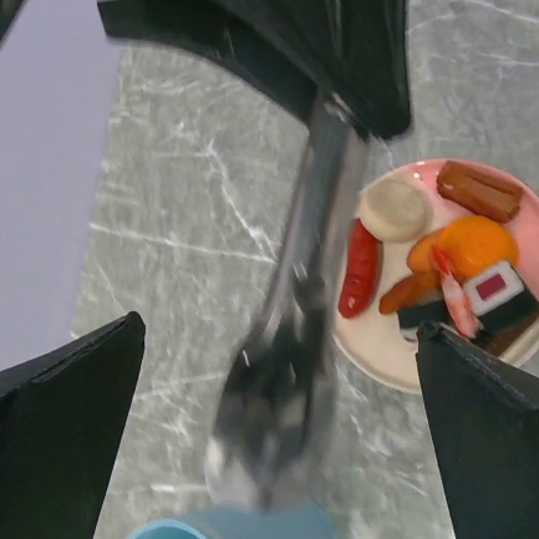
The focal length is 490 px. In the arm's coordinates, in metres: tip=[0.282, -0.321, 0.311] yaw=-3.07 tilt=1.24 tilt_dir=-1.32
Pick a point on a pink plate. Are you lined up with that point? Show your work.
Pink plate: at (370, 339)
Going straight down, the gripper lands at: (314, 344)
Error right in the image ≈ -0.071 m (measured in the arm's xy plane; from this camera angle, the point appears right of the landing spot)
Error up in the image ≈ 0.052 m
Image right, in the arm's axes = (cos(yaw), sin(yaw)) = (cos(-3.07), sin(-3.07)) = (-0.997, -0.072)
Image up, in the arm's axes = (-sin(yaw), cos(yaw)) = (0.072, -0.997)
Move = error right * image right + error up * image up = -0.071 * (-0.997, -0.072) + 0.052 * (0.072, -0.997) = (0.075, -0.047) m
New position = tip + move = (0.282, -0.321) + (0.075, -0.047) = (0.357, -0.368) m
Distance to move = sqrt(0.075^2 + (-0.047)^2) = 0.089 m
Lined up (within 0.02 m)? 0.089 >= 0.02, so no
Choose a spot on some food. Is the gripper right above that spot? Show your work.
Food: at (489, 196)
Going straight down, the gripper lands at: (314, 344)
Error right in the image ≈ 0.044 m
Error up in the image ≈ 0.161 m
Image right, in the arm's axes = (cos(yaw), sin(yaw)) = (cos(-3.07), sin(-3.07)) = (-0.997, -0.072)
Image up, in the arm's axes = (-sin(yaw), cos(yaw)) = (0.072, -0.997)
Move = error right * image right + error up * image up = 0.044 * (-0.997, -0.072) + 0.161 * (0.072, -0.997) = (-0.032, -0.164) m
New position = tip + move = (0.282, -0.321) + (-0.032, -0.164) = (0.250, -0.485) m
Distance to move = sqrt((-0.032)^2 + (-0.164)^2) = 0.167 m
Lined up (within 0.02 m)? 0.167 >= 0.02, so no
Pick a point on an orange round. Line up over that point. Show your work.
Orange round: at (476, 242)
Going straight down, the gripper lands at: (314, 344)
Error right in the image ≈ 0.031 m
Error up in the image ≈ 0.115 m
Image right, in the arm's axes = (cos(yaw), sin(yaw)) = (cos(-3.07), sin(-3.07)) = (-0.997, -0.072)
Image up, in the arm's axes = (-sin(yaw), cos(yaw)) = (0.072, -0.997)
Move = error right * image right + error up * image up = 0.031 * (-0.997, -0.072) + 0.115 * (0.072, -0.997) = (-0.023, -0.117) m
New position = tip + move = (0.282, -0.321) + (-0.023, -0.117) = (0.259, -0.438) m
Distance to move = sqrt((-0.023)^2 + (-0.117)^2) = 0.119 m
Lined up before moving (within 0.02 m)? 0.119 >= 0.02, so no
